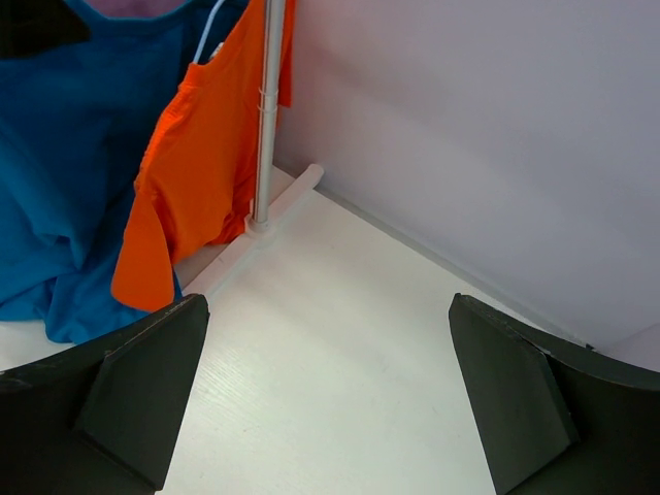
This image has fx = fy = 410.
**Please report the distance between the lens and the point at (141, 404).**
10.0 cm

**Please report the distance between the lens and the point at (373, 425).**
55.2 cm

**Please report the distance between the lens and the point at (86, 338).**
49.4 cm

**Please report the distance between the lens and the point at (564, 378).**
7.5 cm

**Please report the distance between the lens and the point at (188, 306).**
13.3 cm

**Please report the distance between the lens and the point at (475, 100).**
54.2 cm

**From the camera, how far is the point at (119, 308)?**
53.2 cm

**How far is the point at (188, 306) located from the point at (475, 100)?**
52.3 cm

